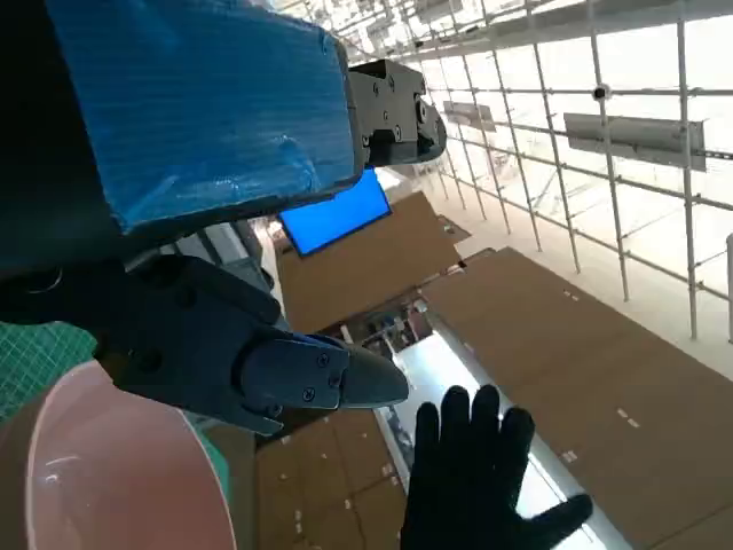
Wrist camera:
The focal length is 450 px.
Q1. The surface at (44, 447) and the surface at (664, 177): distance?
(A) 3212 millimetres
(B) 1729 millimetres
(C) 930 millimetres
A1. (A) 3212 millimetres

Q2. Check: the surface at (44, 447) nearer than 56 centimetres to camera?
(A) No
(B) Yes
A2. (B) Yes

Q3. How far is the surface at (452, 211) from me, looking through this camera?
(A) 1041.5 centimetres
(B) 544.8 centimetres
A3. (B) 544.8 centimetres

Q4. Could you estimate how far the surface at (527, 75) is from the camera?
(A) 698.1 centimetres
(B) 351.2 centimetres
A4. (B) 351.2 centimetres

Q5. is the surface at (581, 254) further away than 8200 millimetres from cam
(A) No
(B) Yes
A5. (A) No

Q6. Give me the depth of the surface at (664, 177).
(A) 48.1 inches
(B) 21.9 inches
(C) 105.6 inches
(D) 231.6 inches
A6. (C) 105.6 inches

